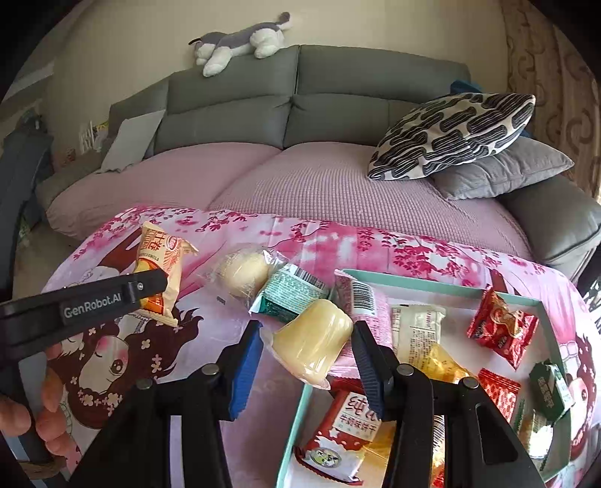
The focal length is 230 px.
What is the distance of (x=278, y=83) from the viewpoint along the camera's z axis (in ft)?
2.533

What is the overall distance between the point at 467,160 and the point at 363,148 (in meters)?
0.398

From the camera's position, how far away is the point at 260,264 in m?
0.233

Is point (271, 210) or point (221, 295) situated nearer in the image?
point (221, 295)

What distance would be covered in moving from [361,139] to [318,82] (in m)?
0.340

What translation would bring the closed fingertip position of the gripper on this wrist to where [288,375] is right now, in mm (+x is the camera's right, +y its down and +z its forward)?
(-15, 58, 53)

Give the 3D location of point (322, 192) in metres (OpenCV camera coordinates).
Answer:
(0.033, -0.137, 0.420)

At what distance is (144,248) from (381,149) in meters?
0.493

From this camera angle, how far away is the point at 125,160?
2.763 feet

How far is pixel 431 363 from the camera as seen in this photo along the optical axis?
0.153m

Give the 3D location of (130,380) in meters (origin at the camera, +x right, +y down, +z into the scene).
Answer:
(-0.178, 0.117, 0.164)

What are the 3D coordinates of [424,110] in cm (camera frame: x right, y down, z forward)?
(27.5, -35.6, 39.0)

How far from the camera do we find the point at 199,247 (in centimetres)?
31.3

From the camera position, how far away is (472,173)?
359mm

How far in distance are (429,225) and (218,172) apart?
1.851ft

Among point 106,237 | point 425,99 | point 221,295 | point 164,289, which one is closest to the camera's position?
point 164,289

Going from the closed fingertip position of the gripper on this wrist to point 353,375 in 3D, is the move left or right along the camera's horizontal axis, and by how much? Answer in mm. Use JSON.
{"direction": "right", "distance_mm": 35}

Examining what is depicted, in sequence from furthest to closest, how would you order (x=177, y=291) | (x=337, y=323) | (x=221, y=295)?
(x=221, y=295) → (x=177, y=291) → (x=337, y=323)

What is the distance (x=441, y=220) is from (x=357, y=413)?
1.156 ft

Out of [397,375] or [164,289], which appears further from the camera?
[164,289]

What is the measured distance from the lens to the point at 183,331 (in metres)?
0.211

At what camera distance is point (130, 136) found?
0.850 m

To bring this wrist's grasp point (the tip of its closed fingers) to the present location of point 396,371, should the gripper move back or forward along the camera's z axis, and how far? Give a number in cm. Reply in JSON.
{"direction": "back", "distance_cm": 5.5}

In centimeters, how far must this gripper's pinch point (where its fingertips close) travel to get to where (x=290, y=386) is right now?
8.1

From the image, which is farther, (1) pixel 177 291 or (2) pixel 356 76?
(2) pixel 356 76

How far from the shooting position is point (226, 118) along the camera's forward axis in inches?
32.43

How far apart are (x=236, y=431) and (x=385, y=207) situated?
39.1 cm
